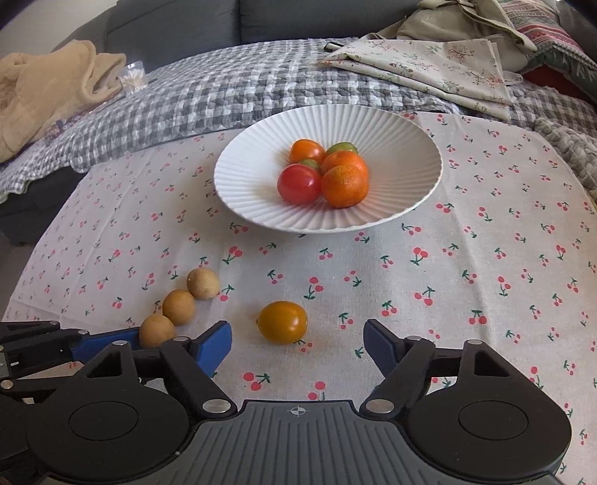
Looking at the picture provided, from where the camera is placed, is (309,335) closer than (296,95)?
Yes

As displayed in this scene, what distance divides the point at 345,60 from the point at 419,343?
1.414 feet

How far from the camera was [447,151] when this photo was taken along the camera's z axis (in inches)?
11.29

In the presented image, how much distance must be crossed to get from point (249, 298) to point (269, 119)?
8.61 inches

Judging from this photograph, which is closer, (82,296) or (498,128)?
(82,296)

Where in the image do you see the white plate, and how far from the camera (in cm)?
[398, 180], 23.4 cm

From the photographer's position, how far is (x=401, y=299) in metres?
0.190

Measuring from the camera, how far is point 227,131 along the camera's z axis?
0.378m

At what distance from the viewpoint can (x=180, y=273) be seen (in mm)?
234

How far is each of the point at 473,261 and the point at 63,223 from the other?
55.4 cm

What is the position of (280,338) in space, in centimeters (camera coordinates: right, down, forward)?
(-1.2, 5.1, 17.4)

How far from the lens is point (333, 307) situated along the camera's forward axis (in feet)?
0.643

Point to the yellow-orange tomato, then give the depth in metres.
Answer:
[282, 321], 0.172 metres

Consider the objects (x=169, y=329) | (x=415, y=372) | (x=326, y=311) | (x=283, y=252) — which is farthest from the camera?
(x=283, y=252)

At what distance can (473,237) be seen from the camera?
21.3 cm

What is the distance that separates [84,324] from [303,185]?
25.4 cm

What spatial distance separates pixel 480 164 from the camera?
265mm

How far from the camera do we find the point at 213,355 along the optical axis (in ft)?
0.351

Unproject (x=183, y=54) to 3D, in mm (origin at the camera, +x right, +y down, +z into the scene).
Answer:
(-390, -689, 694)
